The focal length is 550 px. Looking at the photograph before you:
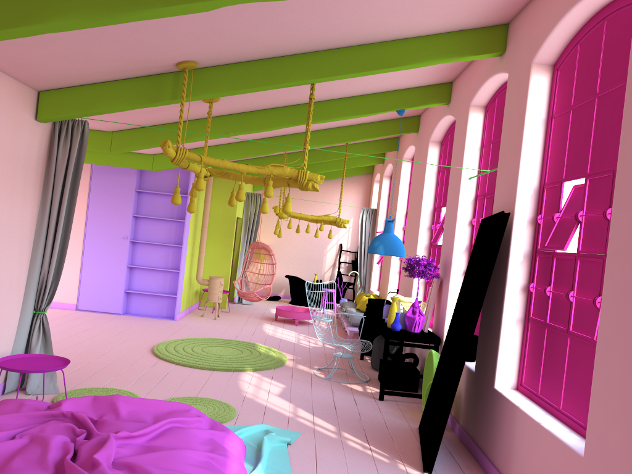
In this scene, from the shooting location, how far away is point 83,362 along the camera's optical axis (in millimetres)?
6680

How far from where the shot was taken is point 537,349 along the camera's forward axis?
447cm

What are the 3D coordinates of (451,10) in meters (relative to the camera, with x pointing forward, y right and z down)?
(4.80, 1.19, -2.05)

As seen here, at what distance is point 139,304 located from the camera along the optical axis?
34.1ft

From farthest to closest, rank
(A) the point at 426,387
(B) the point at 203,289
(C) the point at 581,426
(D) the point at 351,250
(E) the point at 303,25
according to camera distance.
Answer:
(D) the point at 351,250 → (B) the point at 203,289 → (A) the point at 426,387 → (E) the point at 303,25 → (C) the point at 581,426

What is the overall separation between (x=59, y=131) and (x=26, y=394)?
2.68 m

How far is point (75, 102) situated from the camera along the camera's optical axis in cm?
529

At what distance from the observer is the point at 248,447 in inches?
182

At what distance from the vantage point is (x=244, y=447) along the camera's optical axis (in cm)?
429

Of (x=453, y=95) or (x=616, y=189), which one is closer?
(x=616, y=189)

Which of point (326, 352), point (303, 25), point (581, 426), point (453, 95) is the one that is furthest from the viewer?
point (326, 352)

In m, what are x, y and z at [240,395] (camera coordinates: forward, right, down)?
(6.06, -0.84, 1.68)

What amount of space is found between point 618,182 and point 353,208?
1254 cm

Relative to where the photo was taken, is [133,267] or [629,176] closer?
[629,176]

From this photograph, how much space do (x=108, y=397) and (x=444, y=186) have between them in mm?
5712

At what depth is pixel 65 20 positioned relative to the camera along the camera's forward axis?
333 cm

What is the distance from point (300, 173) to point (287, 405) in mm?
2475

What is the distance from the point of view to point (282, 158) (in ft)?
37.4

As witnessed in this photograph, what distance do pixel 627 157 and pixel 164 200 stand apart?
863 cm

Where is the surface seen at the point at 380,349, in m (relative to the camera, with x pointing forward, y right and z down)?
(7.92, 0.93, 1.53)

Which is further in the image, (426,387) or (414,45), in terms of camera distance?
(426,387)

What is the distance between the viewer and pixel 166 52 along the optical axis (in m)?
4.78

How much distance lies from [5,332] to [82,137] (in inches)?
82.0
